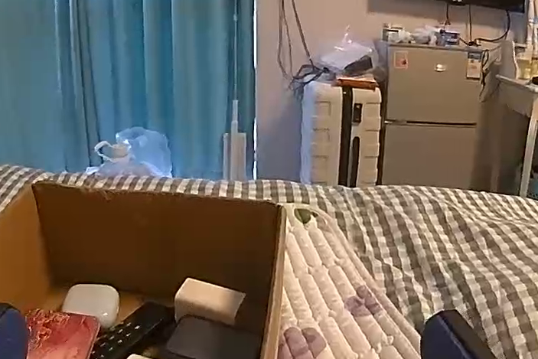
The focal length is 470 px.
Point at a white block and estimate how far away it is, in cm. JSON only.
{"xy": [209, 301], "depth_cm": 33.6}
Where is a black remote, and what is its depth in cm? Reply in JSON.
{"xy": [136, 331], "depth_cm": 33.6}
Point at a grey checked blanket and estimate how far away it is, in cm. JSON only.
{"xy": [496, 270], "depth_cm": 36.7}
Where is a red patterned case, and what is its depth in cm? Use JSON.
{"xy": [63, 337], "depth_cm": 32.0}
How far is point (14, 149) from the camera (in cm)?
173.8
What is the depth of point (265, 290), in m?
0.387
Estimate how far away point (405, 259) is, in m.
0.441
